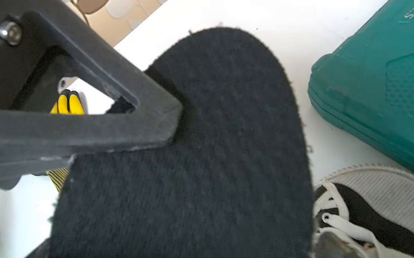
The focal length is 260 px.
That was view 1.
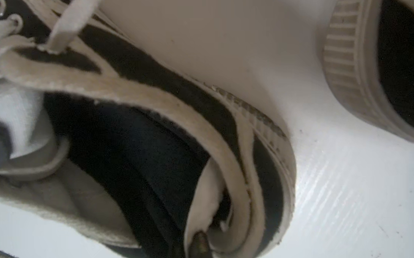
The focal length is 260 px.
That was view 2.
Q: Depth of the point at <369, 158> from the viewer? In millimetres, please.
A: Depth: 159 millimetres.
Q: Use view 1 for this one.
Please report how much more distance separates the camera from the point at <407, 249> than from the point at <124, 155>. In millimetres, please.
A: Depth difference is 124 millimetres.
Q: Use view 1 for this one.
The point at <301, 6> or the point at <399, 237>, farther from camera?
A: The more distant is the point at <301, 6>.
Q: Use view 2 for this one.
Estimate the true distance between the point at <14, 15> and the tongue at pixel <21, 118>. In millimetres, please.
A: About 43 millimetres apart.
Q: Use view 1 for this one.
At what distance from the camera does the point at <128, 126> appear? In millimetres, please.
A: Approximately 78 millimetres.
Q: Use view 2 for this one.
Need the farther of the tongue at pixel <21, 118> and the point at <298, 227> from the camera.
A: That's the point at <298, 227>.
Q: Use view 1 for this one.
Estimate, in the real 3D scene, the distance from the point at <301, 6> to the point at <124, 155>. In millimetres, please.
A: They're about 437 millimetres apart.
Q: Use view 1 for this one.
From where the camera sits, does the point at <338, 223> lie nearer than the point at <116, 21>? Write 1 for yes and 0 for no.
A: 1
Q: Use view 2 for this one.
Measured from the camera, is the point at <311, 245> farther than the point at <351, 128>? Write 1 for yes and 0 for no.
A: 1
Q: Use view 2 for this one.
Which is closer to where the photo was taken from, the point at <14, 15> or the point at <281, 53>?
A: That would be the point at <14, 15>.
